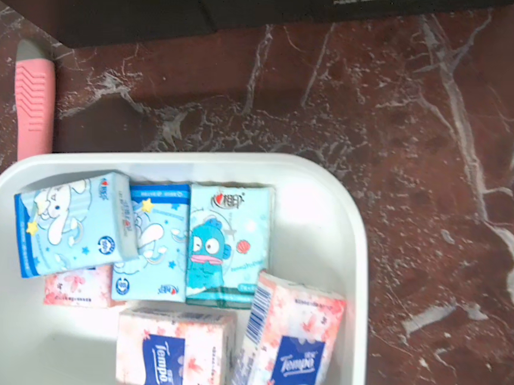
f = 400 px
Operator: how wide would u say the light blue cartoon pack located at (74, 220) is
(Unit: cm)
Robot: 5.1
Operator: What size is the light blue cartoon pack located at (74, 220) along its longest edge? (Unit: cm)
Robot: 7.6
